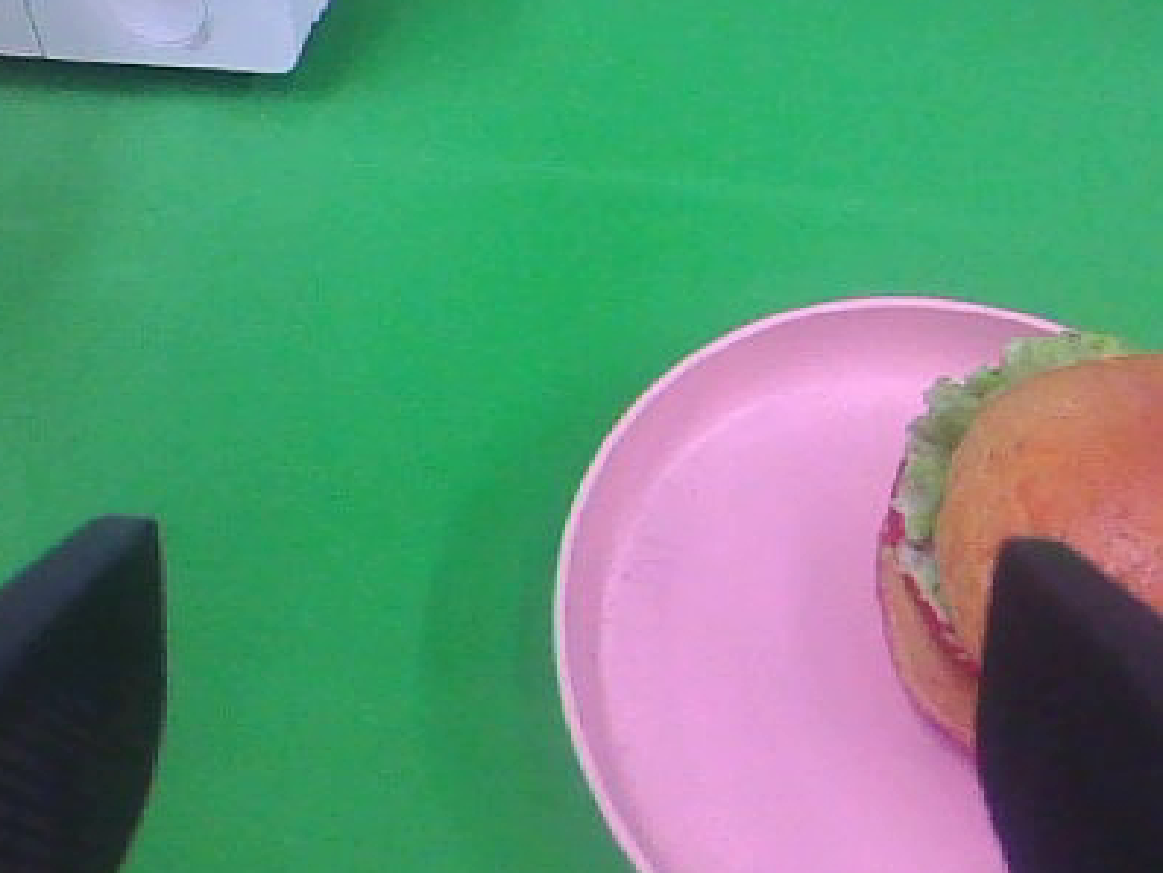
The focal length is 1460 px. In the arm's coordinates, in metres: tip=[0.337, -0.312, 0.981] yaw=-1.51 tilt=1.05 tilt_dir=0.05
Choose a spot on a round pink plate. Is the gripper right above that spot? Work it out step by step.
Round pink plate: pixel (736, 625)
Going straight down, the gripper lands: below the image
Offset right in the image ≈ 0.050 m
Offset up in the image ≈ 0.113 m
Image right, in the arm's axes = (cos(yaw), sin(yaw)) = (cos(-1.51), sin(-1.51)) = (0.061, -0.998)
Image up, in the arm's axes = (-sin(yaw), cos(yaw)) = (0.998, 0.061)
Move = offset right × image right + offset up × image up = 0.050 × (0.061, -0.998) + 0.113 × (0.998, 0.061) = (0.116, -0.043) m
Goal = tip + move = (0.337, -0.312) + (0.116, -0.043) = (0.453, -0.355) m
Length of the move = √(0.116² + (-0.043)²) = 0.124 m
Lined up (within 0.02 m)? 0.124 ≥ 0.02, so no
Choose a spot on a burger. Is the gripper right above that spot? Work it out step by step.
Burger: pixel (1161, 531)
Going straight down, the gripper lands: below the image
Offset right in the image ≈ 0.119 m
Offset up in the image ≈ 0.085 m
Image right, in the arm's axes = (cos(yaw), sin(yaw)) = (cos(-1.51), sin(-1.51)) = (0.061, -0.998)
Image up, in the arm's axes = (-sin(yaw), cos(yaw)) = (0.998, 0.061)
Move = offset right × image right + offset up × image up = 0.119 × (0.061, -0.998) + 0.085 × (0.998, 0.061) = (0.092, -0.114) m
Goal = tip + move = (0.337, -0.312) + (0.092, -0.114) = (0.429, -0.426) m
Length of the move = √(0.092² + (-0.114)²) = 0.146 m
Lined up (within 0.02 m)? 0.146 ≥ 0.02, so no
